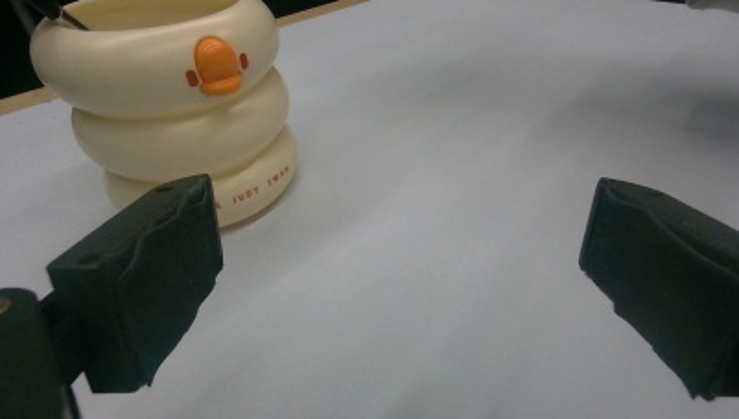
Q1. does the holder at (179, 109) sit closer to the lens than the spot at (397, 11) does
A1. yes

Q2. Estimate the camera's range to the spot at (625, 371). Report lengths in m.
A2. 0.145m

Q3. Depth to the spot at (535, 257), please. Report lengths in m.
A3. 0.189m

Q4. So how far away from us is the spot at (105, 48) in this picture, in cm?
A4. 14.9cm

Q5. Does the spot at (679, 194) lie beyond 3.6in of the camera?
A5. yes

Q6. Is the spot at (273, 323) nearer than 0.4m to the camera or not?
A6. yes

